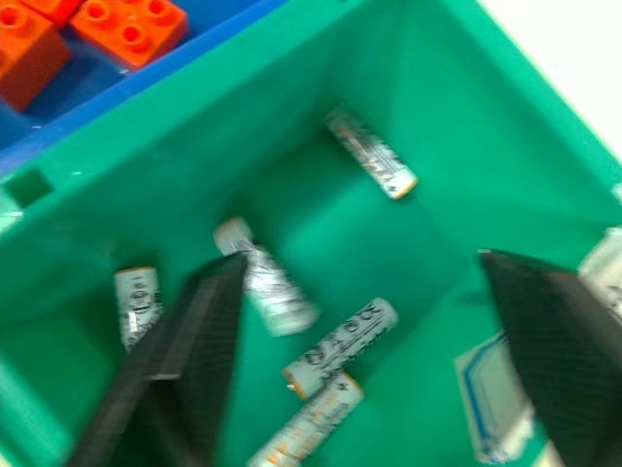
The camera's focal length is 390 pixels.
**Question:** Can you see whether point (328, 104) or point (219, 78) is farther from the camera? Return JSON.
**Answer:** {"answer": "point (328, 104)"}

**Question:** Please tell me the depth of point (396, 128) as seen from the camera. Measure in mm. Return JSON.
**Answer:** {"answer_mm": 169}

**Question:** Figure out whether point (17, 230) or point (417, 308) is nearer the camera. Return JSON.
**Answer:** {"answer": "point (17, 230)"}

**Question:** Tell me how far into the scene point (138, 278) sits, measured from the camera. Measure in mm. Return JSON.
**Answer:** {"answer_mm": 143}

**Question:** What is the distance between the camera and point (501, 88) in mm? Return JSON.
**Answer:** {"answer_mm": 114}

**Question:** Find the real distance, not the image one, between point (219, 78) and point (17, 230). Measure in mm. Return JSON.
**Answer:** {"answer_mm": 56}

